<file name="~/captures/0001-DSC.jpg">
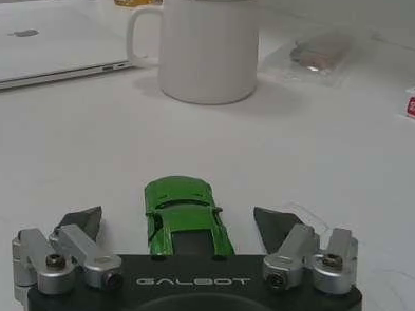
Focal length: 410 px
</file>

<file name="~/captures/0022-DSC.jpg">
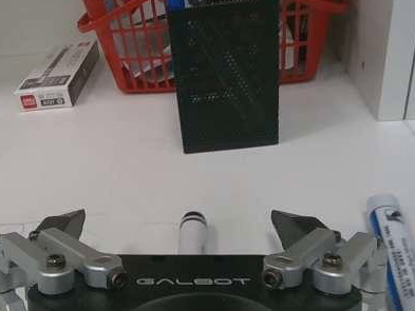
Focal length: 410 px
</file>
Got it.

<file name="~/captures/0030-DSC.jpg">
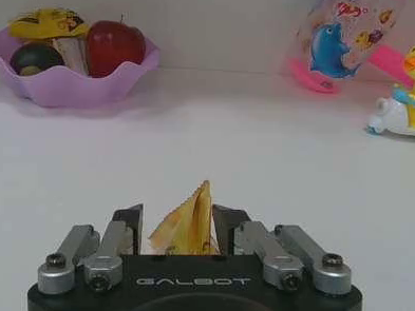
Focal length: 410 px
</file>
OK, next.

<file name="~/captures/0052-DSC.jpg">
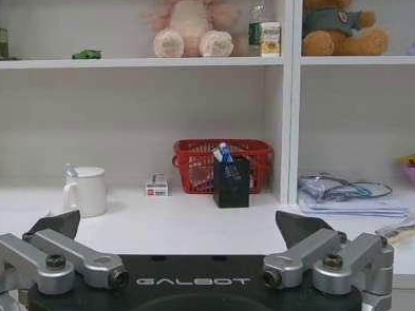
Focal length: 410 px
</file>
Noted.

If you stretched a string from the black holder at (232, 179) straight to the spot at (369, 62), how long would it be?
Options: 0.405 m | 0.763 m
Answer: 0.405 m
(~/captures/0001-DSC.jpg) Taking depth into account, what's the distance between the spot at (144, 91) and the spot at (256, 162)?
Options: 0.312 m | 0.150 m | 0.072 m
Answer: 0.150 m
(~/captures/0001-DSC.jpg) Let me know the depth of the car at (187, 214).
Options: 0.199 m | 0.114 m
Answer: 0.199 m
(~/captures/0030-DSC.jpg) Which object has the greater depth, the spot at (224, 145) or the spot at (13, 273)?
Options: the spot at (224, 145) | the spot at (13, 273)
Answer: the spot at (224, 145)
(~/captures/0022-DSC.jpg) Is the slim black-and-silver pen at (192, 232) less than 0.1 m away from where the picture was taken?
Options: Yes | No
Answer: No
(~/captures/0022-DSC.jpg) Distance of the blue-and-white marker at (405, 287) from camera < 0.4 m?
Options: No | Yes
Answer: Yes
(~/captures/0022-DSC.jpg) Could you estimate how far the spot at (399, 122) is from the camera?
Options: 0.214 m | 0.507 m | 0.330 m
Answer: 0.330 m
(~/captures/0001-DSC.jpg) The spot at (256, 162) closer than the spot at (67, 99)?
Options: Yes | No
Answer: Yes
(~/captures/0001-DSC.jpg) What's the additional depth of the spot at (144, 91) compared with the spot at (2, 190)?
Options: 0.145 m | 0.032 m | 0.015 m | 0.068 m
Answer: 0.145 m
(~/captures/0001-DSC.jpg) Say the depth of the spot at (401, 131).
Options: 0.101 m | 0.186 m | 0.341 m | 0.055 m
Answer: 0.341 m
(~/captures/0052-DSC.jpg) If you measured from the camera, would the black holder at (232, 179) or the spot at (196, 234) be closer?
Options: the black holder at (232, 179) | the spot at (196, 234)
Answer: the spot at (196, 234)
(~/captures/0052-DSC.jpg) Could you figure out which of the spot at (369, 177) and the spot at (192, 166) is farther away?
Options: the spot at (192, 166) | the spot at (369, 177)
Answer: the spot at (369, 177)
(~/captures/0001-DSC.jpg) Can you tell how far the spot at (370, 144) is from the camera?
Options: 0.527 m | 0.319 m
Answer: 0.319 m
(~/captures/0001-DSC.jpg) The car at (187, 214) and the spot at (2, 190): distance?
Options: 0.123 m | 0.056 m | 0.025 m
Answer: 0.123 m
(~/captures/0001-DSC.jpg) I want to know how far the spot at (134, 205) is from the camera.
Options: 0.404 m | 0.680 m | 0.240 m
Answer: 0.240 m
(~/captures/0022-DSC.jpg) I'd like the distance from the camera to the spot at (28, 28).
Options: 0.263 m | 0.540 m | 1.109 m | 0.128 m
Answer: 0.540 m
